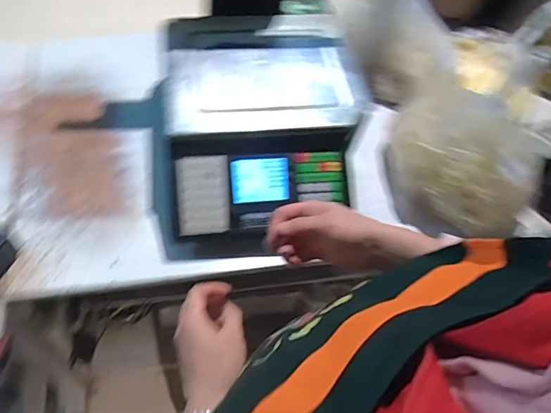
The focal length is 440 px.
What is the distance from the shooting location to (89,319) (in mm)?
975

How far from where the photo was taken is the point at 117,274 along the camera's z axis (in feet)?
2.26

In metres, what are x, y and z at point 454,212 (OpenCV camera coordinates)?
(0.289, 0.006, 0.770)

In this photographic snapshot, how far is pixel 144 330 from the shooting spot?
1305mm

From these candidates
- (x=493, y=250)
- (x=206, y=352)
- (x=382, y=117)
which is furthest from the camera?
(x=382, y=117)

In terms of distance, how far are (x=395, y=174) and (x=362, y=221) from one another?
36.7 centimetres

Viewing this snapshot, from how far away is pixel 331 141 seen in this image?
73.4 cm

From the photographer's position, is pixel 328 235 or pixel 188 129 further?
pixel 188 129

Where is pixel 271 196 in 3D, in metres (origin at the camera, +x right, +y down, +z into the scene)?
(-0.010, -0.017, 0.730)

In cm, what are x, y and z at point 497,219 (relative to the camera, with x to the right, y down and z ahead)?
(35.3, 1.7, 77.2)

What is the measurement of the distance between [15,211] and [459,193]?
2.439 feet

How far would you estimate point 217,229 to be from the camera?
71.4 cm

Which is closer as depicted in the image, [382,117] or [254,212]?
[254,212]

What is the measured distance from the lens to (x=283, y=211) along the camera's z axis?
0.53m

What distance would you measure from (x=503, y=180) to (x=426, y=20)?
37.6cm

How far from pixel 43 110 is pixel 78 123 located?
0.08 m

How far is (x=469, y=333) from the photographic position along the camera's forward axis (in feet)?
0.84

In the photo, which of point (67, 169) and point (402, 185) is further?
point (402, 185)

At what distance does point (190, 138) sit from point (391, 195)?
0.38 m

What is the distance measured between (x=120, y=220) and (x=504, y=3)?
1006 mm

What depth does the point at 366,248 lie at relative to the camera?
0.50 metres

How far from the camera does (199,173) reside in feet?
2.31

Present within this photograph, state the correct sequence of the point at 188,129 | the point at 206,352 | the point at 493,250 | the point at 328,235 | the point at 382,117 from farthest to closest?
the point at 382,117
the point at 188,129
the point at 328,235
the point at 206,352
the point at 493,250
